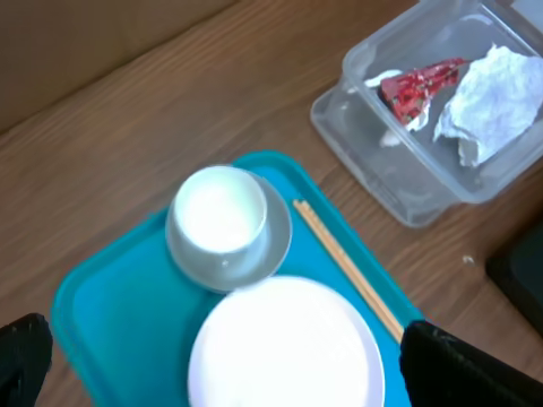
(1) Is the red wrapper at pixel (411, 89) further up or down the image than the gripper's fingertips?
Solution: Up
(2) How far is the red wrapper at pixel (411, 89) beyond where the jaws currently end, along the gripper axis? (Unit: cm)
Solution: About 35 cm
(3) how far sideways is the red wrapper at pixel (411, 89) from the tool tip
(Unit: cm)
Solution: 21 cm right
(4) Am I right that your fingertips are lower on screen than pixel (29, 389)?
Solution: No
